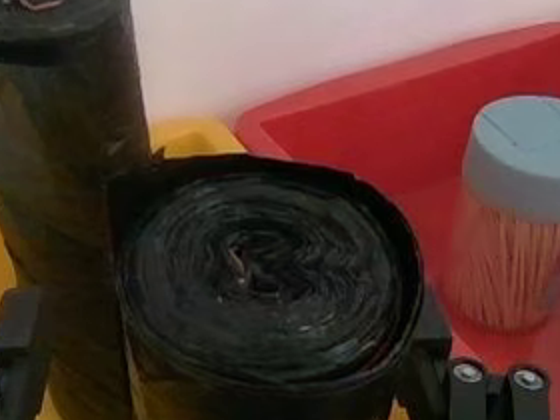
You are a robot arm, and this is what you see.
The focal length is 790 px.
Q: ok so the garbage bag at 257,289 and the surface at 321,29, which one is further away from the camera in this shot
Answer in JSON.
A: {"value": "surface at 321,29"}
Q: Could you estimate how far the surface at 359,161 is from the camera in centimetres? Answer in JSON.
A: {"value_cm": 34.6}
Q: As seen in the photo, which lies farther from the camera: the surface at 511,317 or the surface at 273,165? Answer in JSON.
A: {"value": "surface at 511,317"}
